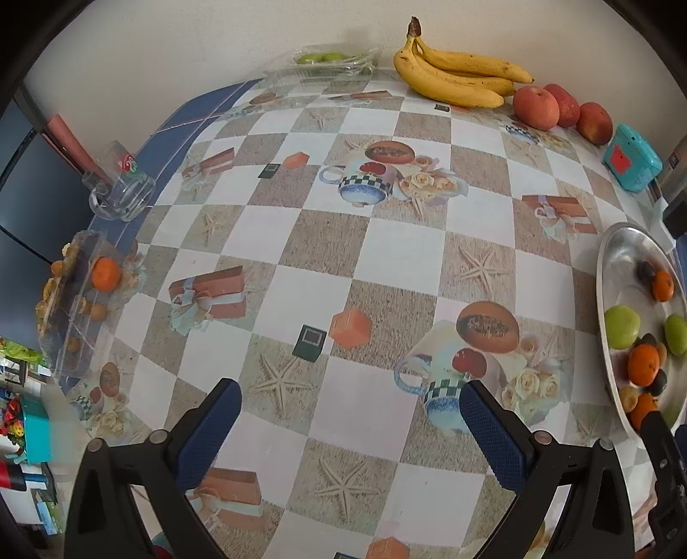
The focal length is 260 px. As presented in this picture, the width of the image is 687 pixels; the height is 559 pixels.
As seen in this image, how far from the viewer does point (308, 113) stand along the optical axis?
288 mm

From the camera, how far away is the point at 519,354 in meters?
0.164

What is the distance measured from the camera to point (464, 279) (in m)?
0.190

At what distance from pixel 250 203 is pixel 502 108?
386 millimetres

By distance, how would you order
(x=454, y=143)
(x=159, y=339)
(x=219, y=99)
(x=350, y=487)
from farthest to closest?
(x=219, y=99) → (x=454, y=143) → (x=159, y=339) → (x=350, y=487)

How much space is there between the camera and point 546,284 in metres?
0.178

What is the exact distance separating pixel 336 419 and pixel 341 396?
17 millimetres

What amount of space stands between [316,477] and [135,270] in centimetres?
30.7

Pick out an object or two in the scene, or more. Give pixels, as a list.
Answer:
- glass mug [120, 188]
- clear fruit box [77, 297]

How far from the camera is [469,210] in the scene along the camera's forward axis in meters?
0.209

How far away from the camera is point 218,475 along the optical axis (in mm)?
159

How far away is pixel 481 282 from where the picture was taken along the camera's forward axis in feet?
0.614

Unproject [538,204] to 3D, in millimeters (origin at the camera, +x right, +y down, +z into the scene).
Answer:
(192, -99, 201)

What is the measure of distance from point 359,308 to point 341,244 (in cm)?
5.8

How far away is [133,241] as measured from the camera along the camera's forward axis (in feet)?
0.881

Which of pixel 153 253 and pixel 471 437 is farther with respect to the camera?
pixel 153 253

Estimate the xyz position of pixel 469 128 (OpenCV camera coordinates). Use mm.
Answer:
(148, -211, 244)

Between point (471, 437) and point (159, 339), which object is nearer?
point (471, 437)
